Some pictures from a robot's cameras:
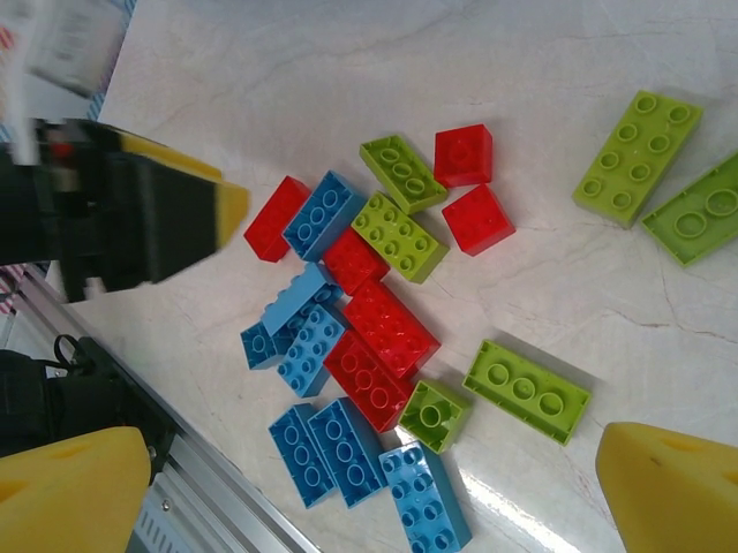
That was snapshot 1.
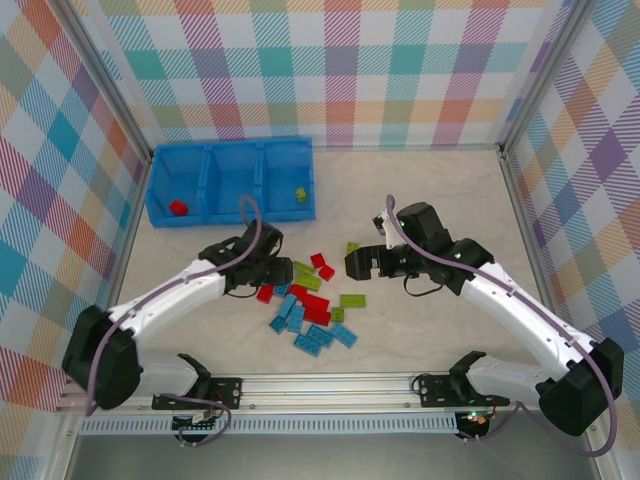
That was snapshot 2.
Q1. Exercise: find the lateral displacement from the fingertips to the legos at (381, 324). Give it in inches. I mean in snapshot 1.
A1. 0.4 right

